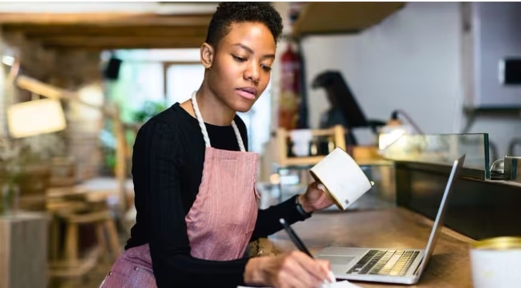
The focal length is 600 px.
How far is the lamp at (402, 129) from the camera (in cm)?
271.1
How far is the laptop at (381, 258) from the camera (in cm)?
114.2
